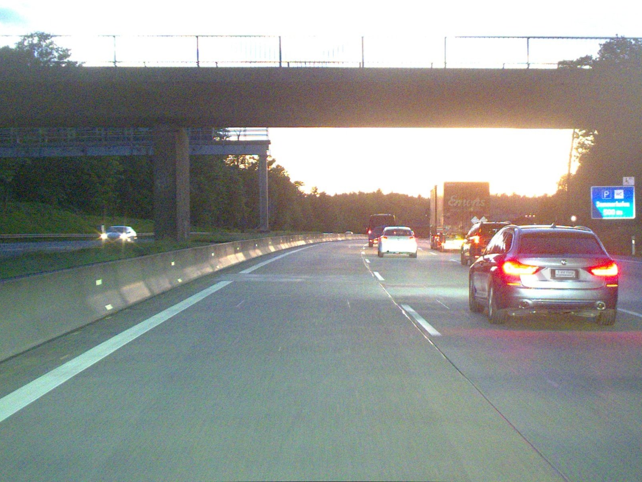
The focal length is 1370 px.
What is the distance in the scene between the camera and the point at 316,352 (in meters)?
15.4

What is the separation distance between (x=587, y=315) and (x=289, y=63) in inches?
1025

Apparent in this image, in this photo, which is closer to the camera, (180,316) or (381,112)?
(180,316)

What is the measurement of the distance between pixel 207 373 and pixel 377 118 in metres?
34.5

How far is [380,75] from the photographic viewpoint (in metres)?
43.6

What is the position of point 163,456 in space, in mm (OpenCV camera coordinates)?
(-996, 1344, 8672)

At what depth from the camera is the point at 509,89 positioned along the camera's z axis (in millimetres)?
44970

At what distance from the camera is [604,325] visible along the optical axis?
64.5ft

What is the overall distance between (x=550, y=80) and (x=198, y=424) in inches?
1395

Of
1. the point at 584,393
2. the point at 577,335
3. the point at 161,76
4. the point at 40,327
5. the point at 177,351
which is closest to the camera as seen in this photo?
the point at 584,393

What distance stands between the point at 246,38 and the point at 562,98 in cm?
1050

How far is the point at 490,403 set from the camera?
11283mm

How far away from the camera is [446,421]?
10.2m

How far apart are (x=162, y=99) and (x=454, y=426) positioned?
3628 cm

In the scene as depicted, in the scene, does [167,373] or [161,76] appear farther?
[161,76]

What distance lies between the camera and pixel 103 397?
11432mm

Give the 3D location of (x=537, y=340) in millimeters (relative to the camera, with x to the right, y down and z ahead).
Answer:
(2709, 1227, 17186)

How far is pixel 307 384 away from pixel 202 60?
3248 cm

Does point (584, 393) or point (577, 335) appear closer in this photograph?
point (584, 393)

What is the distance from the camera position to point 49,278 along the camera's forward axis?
56.9 ft

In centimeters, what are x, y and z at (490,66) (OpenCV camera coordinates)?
(537, -549, 4353)

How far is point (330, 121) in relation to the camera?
4832cm

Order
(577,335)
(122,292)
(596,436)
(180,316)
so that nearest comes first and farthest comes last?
(596,436) → (577,335) → (180,316) → (122,292)
